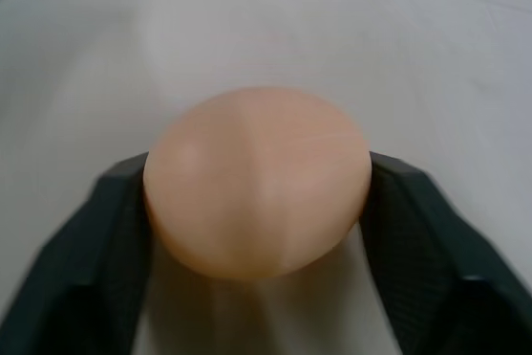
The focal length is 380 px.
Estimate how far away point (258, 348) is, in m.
0.083
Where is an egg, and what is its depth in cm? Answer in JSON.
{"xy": [256, 178], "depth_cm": 7.1}
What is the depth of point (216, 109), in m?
0.084
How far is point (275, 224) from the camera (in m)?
0.071
